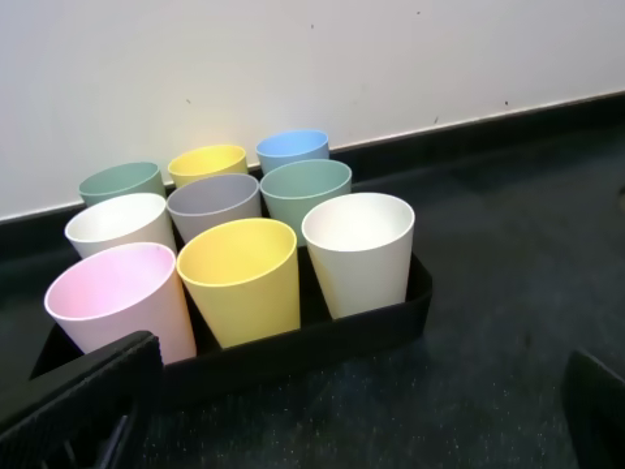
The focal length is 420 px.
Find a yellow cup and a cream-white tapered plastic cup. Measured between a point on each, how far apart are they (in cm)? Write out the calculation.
Yellow cup: pixel (237, 259), depth ≈ 29.4 cm
Cream-white tapered plastic cup: pixel (358, 226), depth ≈ 31.0 cm
Offset in the image plane ≈ 8.8 cm
Depth offset = 31.0 - 29.4 = 1.6 cm
Straight-line distance = √(offset in the image plane² + depth offset²) = √(8.8² + 1.6²) = 8.9 cm
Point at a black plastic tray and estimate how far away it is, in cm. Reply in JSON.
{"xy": [202, 377], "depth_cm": 26.2}
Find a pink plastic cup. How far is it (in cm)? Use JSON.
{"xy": [133, 279], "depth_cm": 28.7}
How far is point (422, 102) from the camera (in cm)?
49.9
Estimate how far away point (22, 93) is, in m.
0.40
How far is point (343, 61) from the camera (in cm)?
45.3
